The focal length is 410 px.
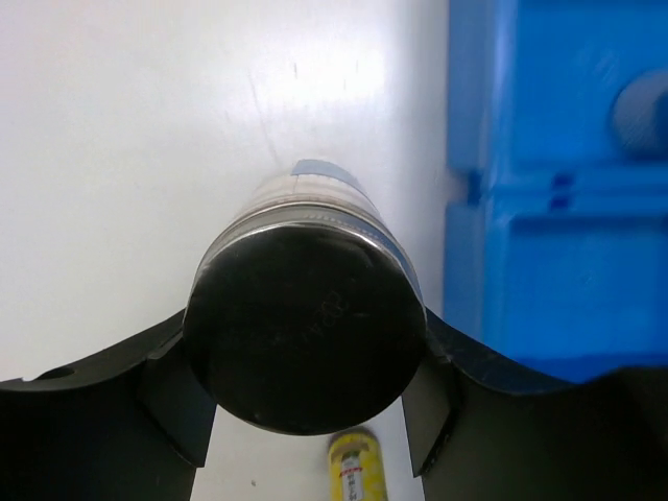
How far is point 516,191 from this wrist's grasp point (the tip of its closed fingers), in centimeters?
11.6

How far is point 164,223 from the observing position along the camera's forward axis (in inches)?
12.13

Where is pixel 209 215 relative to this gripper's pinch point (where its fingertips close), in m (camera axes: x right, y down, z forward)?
(-0.082, -0.046, 0.158)

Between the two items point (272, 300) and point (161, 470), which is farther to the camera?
point (272, 300)

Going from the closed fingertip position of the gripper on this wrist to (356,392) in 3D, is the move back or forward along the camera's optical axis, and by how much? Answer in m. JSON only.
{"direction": "back", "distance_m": 0.050}

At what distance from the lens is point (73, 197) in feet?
0.996

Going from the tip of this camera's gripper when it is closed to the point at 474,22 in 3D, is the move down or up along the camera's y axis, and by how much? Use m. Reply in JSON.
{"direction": "up", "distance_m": 0.137}

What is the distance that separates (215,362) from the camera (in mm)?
95

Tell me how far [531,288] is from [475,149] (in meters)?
0.152

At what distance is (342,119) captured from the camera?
0.964 feet

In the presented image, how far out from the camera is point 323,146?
29.8 cm

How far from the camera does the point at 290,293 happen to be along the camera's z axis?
92 mm

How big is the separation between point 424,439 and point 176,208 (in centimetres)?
28.6

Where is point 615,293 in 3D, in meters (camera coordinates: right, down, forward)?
(0.228, 0.031, 0.319)

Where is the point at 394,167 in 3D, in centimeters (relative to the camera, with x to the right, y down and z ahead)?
(5.0, -6.4, 30.1)

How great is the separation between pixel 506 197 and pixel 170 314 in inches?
10.07

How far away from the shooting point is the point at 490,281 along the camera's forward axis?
0.204 m

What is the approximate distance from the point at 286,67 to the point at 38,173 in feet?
0.653

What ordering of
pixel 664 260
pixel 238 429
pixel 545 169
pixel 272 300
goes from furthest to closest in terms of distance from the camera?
1. pixel 664 260
2. pixel 545 169
3. pixel 238 429
4. pixel 272 300

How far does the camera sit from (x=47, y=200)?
0.304m

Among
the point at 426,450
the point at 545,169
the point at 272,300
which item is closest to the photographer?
the point at 426,450

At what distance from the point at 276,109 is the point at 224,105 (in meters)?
0.037

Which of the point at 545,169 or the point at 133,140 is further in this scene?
the point at 133,140

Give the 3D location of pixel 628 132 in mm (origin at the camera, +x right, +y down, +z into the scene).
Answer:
(209, -85, 280)

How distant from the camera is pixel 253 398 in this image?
0.326ft

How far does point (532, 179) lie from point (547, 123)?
0.131 metres

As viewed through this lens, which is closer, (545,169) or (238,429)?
(238,429)
